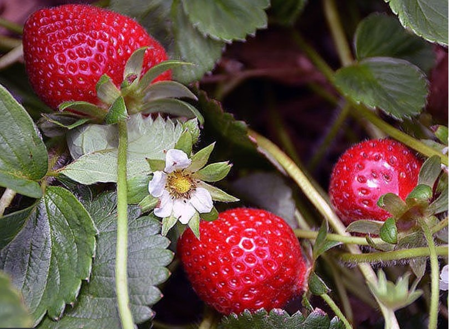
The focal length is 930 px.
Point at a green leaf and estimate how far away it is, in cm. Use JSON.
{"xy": [103, 269], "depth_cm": 20.6}
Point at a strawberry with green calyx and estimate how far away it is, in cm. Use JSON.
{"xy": [101, 61], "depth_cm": 22.1}
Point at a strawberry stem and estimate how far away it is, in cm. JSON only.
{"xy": [122, 232], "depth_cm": 19.9}
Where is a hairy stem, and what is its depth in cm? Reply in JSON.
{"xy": [392, 255], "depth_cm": 21.4}
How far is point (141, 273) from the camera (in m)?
0.205
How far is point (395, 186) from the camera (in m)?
0.222
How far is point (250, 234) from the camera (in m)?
0.221
